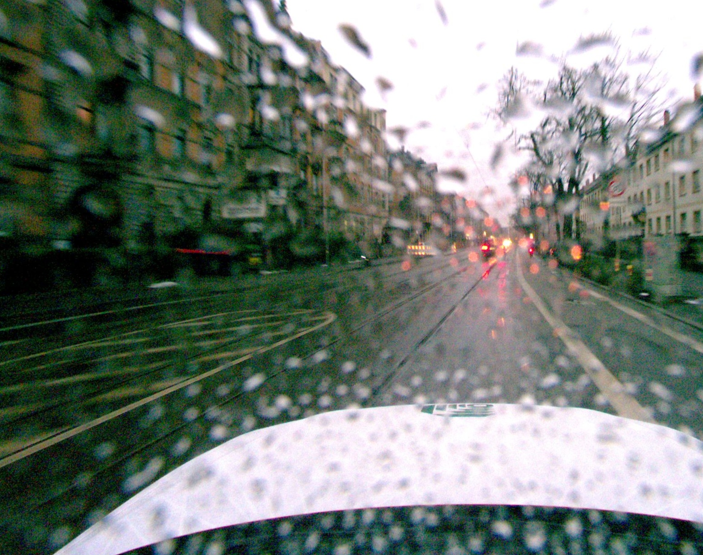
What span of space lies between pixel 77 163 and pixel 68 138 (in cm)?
103

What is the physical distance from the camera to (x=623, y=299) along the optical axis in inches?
399

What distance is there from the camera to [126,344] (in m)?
7.96

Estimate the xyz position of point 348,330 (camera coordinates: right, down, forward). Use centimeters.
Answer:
(2, 90, 802)

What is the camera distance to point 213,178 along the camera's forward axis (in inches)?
1165

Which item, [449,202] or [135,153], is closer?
[135,153]

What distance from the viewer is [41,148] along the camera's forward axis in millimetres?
20456

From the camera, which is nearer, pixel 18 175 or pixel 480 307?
pixel 480 307

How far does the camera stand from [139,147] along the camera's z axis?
24.2 m

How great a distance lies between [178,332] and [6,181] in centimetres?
1497

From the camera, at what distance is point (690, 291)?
1037 centimetres

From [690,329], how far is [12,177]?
22658 mm

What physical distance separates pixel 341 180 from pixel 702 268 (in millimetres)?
36857

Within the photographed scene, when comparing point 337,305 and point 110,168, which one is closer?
point 337,305

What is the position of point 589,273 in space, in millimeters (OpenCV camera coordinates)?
(9303, -77, 15810)

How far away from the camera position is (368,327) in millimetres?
8083

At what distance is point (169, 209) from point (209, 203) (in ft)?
11.6

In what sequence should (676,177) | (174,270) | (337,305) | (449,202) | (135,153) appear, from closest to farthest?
(337,305) → (174,270) → (135,153) → (676,177) → (449,202)

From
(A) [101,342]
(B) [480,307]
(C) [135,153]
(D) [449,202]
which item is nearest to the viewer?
(A) [101,342]

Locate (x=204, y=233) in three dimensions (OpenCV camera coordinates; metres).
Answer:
(-8.05, -2.61, 27.87)

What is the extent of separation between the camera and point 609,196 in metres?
13.3

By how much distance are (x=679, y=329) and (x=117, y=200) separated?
24124 millimetres

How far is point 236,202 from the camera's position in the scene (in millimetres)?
24465
